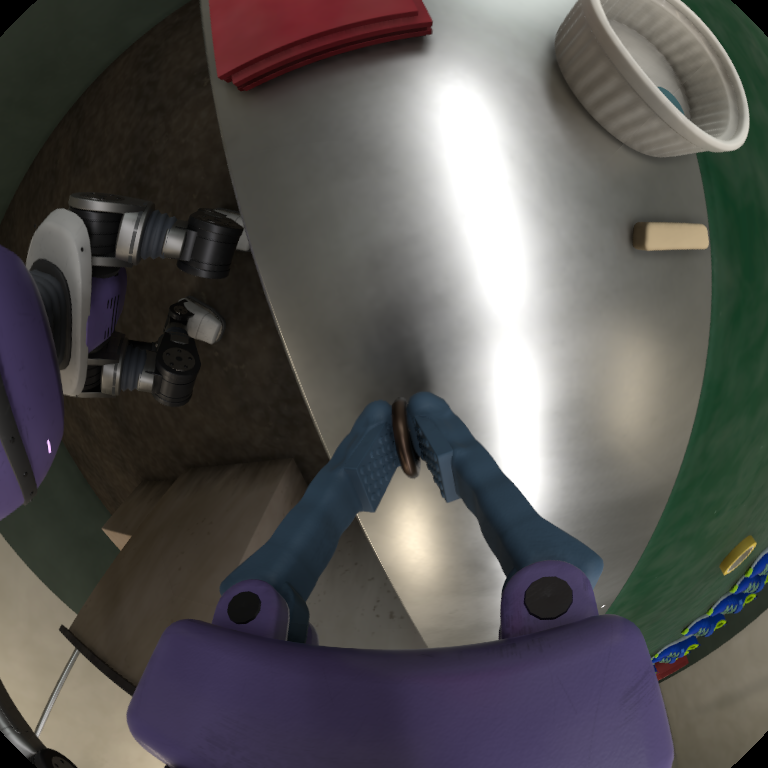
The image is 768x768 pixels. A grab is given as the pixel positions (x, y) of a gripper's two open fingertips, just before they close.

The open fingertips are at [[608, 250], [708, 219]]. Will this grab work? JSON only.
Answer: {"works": true}

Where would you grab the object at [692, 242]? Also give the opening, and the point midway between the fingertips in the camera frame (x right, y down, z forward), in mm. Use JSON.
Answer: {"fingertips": [[661, 199], [669, 270]], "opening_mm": 36, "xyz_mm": [138, -72, 95]}

